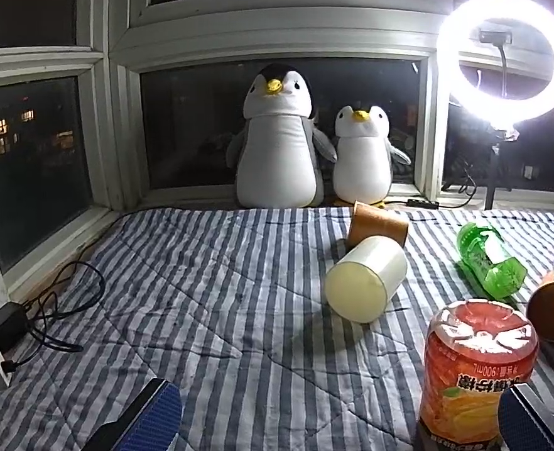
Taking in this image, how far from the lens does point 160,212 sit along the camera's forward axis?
74.8 cm

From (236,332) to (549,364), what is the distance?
34.1 centimetres

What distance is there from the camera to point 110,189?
33.64 inches

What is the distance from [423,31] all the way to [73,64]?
0.711 metres

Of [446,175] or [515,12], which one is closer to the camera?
[515,12]

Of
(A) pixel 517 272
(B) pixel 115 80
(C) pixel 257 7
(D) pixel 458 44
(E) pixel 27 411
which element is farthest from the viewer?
(B) pixel 115 80

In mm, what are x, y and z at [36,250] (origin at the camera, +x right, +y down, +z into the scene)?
(-460, 33, 630)

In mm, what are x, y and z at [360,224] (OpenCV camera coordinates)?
(119, -2, 548)

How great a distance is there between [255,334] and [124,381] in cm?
15.0

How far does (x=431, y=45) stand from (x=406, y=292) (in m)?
0.530

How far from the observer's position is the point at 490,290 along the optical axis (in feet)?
1.396

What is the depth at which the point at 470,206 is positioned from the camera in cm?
76.5

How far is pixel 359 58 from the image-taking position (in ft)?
2.527

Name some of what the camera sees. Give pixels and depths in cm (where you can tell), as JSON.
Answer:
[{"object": "ring light", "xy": [507, 57]}, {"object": "orange-labelled bottle-bottom cup", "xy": [478, 375], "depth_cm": 20.7}, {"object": "green bottle", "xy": [491, 260], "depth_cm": 42.3}, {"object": "cream cup", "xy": [367, 280], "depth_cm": 39.1}, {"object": "bedspread", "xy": [276, 406], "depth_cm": 30.7}]

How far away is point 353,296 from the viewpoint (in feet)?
1.335

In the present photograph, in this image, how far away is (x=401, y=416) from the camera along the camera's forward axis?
281mm

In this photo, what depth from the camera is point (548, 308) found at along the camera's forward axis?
0.349m

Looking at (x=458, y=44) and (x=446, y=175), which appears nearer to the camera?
(x=458, y=44)
